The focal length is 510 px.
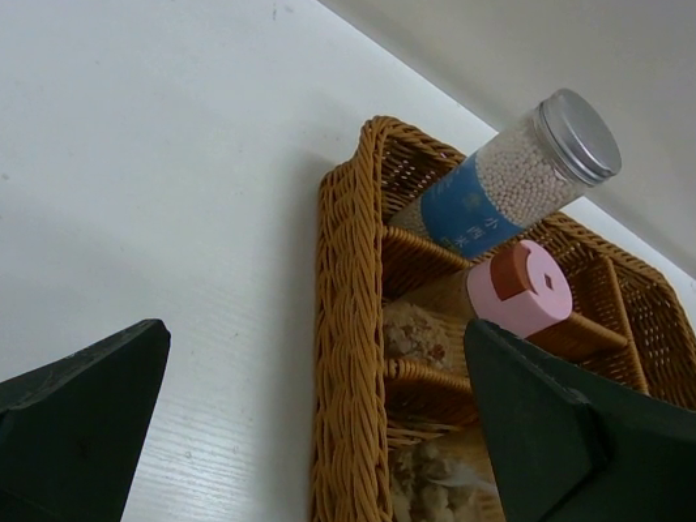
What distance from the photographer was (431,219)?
1.120 ft

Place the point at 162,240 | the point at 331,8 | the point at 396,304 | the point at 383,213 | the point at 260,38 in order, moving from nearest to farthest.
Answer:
the point at 162,240, the point at 396,304, the point at 383,213, the point at 260,38, the point at 331,8

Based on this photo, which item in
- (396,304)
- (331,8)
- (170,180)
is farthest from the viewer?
(331,8)

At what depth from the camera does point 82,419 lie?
0.329 ft

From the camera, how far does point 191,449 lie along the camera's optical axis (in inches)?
9.37

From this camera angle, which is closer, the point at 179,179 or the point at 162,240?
the point at 162,240

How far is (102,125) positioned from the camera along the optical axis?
29.3 centimetres

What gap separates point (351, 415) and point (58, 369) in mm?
162

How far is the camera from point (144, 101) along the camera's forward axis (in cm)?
32.0

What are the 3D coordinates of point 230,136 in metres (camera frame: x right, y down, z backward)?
(-0.081, -0.086, -0.350)

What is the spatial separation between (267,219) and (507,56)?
0.375 meters

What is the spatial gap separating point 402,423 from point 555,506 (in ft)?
0.733

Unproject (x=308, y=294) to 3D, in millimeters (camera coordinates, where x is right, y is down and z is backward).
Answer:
(-25, 21, -325)

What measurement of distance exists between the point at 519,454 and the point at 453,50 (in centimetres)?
53.6

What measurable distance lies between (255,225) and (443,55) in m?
0.356

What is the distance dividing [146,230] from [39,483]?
210mm

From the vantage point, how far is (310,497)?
25.9 centimetres

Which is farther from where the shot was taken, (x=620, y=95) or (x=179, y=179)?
(x=620, y=95)

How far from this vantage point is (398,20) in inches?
21.37

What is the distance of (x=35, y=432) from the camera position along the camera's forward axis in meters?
0.085

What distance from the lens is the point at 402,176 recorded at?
398 mm

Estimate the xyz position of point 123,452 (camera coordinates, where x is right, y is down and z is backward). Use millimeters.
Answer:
(-54, 46, -119)

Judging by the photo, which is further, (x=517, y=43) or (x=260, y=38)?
(x=517, y=43)
